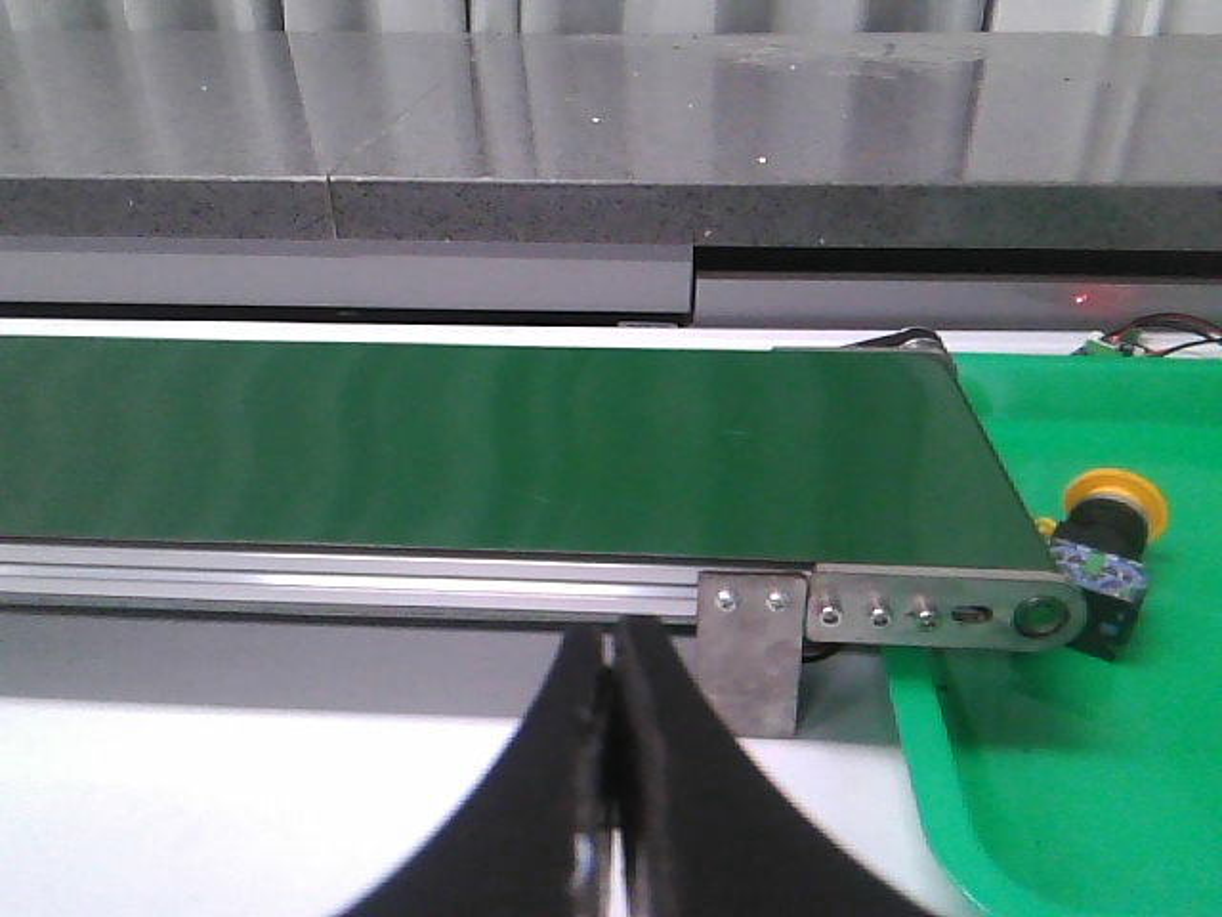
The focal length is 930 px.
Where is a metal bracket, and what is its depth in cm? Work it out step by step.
Pixel: (749, 610)
Edge pixels: (697, 654), (800, 654)
Span in the image = 800 - 697 = 103 px
Actual span ≈ 3.3 cm
Depth = focal length * actual span / span in the image = 930 * 3.3 / 103 = 29.8 cm
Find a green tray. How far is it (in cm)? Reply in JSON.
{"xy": [1066, 772], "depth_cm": 30.0}
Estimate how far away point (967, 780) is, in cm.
29.9
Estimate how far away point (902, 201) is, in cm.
55.2
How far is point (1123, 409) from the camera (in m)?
0.487
